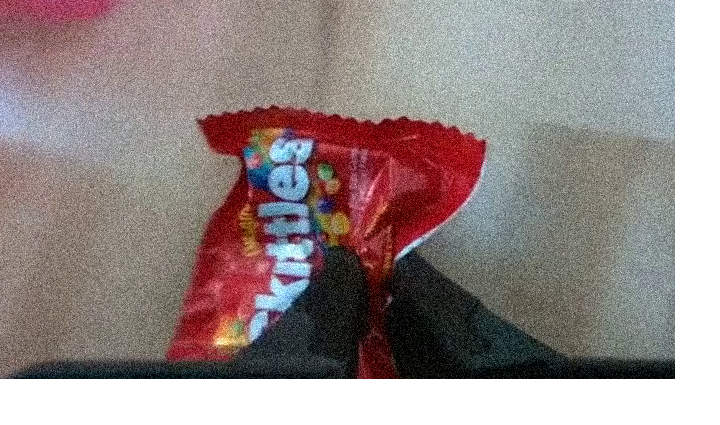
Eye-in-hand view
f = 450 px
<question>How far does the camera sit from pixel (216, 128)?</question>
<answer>The camera sees pixel (216, 128) at a depth of 11.2 cm.</answer>
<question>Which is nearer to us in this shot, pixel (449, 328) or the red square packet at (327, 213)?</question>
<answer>Pixel (449, 328) and the red square packet at (327, 213) differ in depth, and the closer of them is pixel (449, 328).</answer>
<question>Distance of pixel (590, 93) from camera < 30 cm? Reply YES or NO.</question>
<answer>YES</answer>
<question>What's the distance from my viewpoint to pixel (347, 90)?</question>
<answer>The depth at pixel (347, 90) is 12.7 cm.</answer>
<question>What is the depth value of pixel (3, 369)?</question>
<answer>The photo places pixel (3, 369) at a depth of 12.4 cm.</answer>
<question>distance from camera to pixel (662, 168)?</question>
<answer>Seen from the camera, pixel (662, 168) lies at a depth of 11.6 cm.</answer>
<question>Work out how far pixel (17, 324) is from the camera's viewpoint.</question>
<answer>In this image, the depth of pixel (17, 324) is roughly 12.6 cm.</answer>
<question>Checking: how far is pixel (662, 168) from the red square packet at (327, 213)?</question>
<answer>In the real scene, pixel (662, 168) and the red square packet at (327, 213) are separated by 8.8 cm, point to point.</answer>
